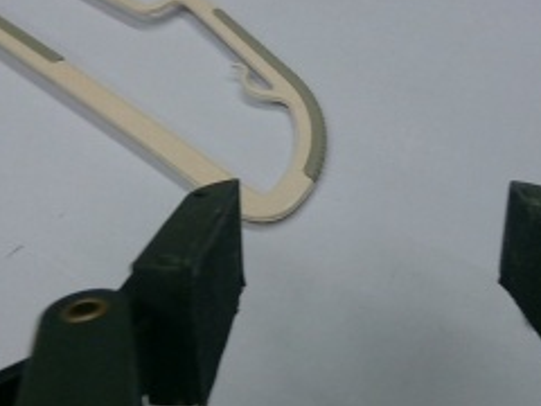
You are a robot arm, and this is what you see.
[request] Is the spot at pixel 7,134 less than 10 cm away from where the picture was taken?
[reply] no
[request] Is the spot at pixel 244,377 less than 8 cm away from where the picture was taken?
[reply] no
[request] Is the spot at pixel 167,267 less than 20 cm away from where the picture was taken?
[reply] yes
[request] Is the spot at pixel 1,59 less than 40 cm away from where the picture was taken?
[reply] yes
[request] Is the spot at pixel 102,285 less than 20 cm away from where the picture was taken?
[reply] yes
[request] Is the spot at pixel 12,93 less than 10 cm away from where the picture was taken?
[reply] no
